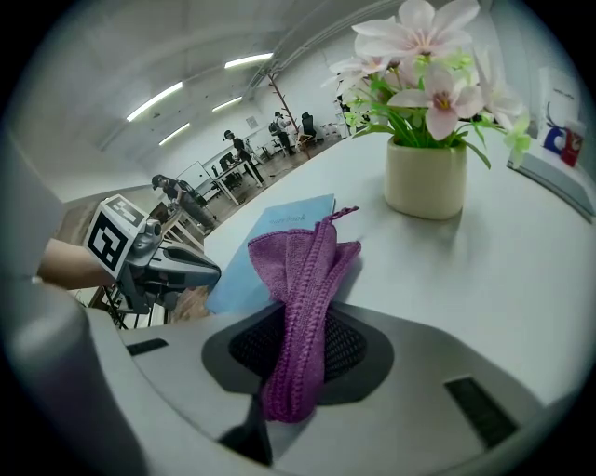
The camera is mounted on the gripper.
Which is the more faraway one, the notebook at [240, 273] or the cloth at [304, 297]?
the notebook

